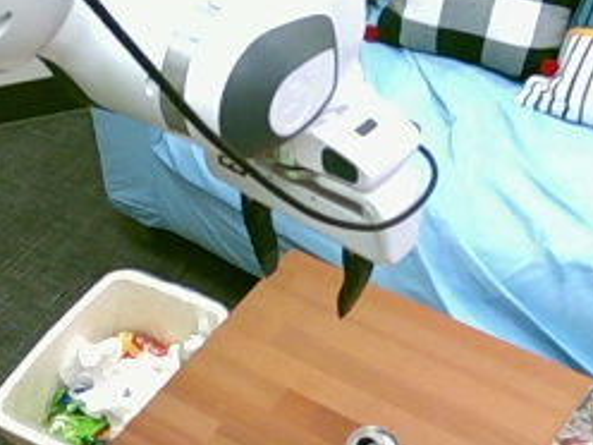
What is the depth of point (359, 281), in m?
0.803
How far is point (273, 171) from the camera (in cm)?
76.4
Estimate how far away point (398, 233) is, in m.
0.710
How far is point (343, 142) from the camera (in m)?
0.674
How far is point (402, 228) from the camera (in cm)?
71.2
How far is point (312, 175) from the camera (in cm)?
73.8
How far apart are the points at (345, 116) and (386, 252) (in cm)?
10.9
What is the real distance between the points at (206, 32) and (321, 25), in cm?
7.4
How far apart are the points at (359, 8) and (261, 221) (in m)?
0.240
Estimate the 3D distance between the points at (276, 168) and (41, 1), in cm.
39.7
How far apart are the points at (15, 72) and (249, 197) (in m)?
0.419
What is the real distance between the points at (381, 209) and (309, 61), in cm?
14.7
